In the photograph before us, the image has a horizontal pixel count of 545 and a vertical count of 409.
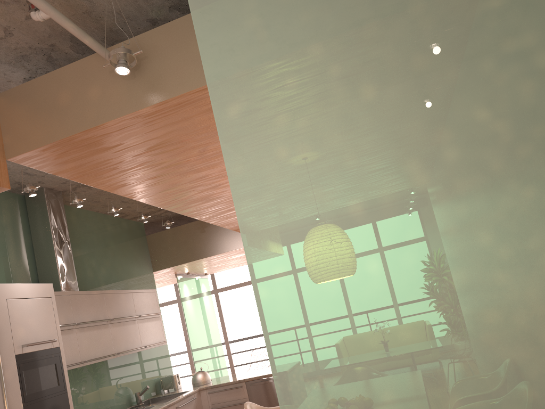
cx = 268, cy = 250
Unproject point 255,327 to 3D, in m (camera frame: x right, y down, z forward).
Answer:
(-0.33, 1.84, 11.20)

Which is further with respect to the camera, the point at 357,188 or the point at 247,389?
the point at 247,389

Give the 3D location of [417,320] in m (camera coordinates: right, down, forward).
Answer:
(0.32, 0.15, 1.01)

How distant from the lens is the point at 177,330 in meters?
11.8

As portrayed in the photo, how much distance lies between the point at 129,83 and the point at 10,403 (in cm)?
238

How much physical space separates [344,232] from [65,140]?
81.9 inches

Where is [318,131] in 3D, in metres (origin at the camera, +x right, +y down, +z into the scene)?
(0.11, -0.28, 1.10)

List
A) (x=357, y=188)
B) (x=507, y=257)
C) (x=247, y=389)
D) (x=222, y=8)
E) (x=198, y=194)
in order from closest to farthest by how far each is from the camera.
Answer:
(x=507, y=257) → (x=357, y=188) → (x=222, y=8) → (x=198, y=194) → (x=247, y=389)

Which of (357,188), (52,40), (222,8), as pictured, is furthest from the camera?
(52,40)

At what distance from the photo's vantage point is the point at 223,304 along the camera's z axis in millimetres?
11462

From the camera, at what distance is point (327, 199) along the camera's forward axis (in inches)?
42.6

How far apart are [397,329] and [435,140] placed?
42cm

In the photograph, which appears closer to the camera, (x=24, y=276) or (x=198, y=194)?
(x=198, y=194)

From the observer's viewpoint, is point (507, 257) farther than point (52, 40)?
No

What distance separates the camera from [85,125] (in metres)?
2.53

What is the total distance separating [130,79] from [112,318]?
11.0ft

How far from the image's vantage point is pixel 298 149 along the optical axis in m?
1.11

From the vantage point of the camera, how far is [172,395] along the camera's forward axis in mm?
6035

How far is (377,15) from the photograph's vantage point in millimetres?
1078

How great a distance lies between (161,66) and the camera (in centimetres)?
243

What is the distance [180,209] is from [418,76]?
12.2ft

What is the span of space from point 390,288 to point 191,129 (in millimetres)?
2108

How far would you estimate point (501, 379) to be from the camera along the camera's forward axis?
0.96m
